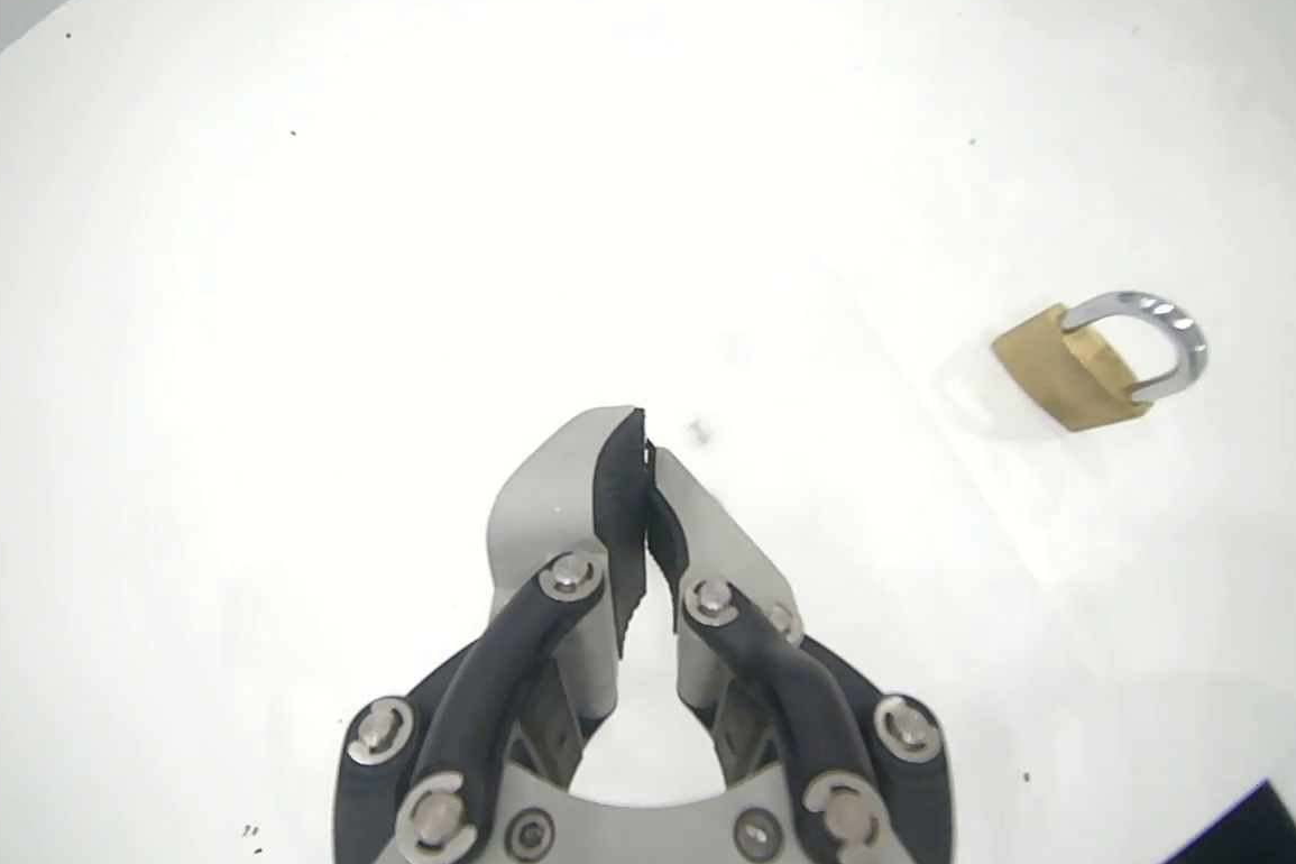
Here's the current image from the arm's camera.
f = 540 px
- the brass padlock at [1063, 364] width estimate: 2.2 inches.
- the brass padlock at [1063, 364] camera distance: 6.7 inches.
